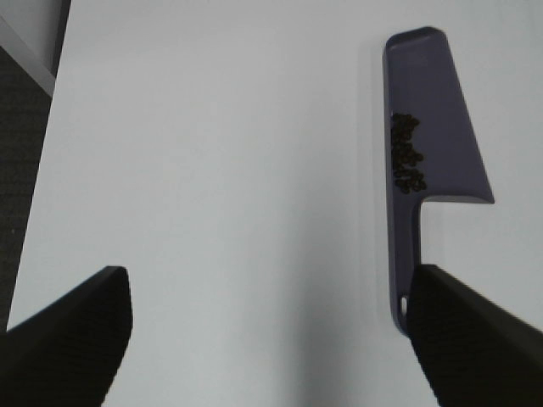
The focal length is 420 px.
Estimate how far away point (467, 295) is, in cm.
9.9
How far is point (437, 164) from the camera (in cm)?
47.4
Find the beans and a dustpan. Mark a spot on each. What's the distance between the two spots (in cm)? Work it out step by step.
Beans: at (407, 153), depth ~ 47.6 cm
Dustpan: at (437, 102), depth ~ 49.4 cm
Gap across the image ~ 7.3 cm
Depth gap = 49.4 - 47.6 = 1.8 cm
Distance = sqrt(gap across the image**2 + depth gap**2) = sqrt(7.3**2 + 1.8**2) = 7.5 cm
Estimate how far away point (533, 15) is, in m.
0.525
